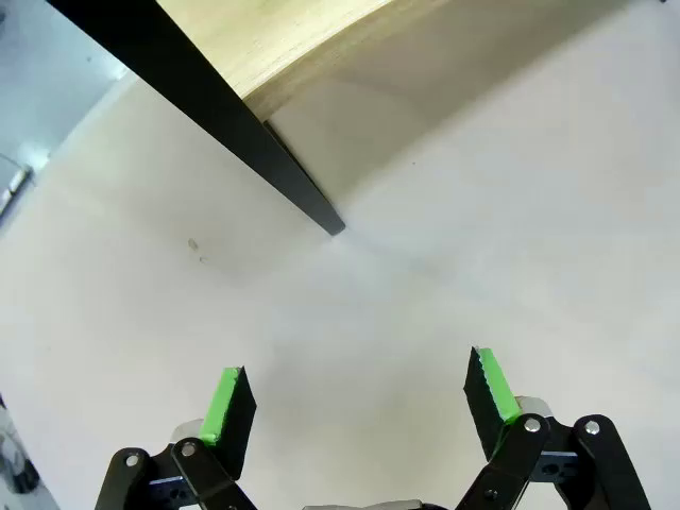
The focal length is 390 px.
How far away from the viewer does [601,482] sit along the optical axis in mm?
62

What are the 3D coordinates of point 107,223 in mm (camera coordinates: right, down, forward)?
(-187, -30, 271)

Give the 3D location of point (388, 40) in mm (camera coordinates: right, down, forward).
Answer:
(36, -163, 252)

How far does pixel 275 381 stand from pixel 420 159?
6.80 inches

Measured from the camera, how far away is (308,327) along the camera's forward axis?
9.52 inches

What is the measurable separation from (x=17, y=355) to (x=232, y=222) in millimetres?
276

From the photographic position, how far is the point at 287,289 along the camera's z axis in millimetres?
246

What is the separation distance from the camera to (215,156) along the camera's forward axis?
262mm

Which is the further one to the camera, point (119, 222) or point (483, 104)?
point (119, 222)

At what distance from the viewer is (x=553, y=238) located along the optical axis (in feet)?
0.74

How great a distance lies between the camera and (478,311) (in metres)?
0.23

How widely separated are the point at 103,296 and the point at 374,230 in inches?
8.52

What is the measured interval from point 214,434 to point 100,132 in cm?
30.3

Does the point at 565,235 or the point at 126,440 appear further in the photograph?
the point at 126,440

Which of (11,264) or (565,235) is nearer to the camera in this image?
(565,235)

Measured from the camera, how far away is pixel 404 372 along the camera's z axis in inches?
9.10

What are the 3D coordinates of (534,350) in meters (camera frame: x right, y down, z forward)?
(0.124, 0.057, 0.220)

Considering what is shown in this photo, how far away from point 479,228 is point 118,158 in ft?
0.93

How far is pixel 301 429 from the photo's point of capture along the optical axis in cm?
23.7

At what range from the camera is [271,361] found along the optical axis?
24.3 centimetres

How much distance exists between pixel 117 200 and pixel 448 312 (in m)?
0.26
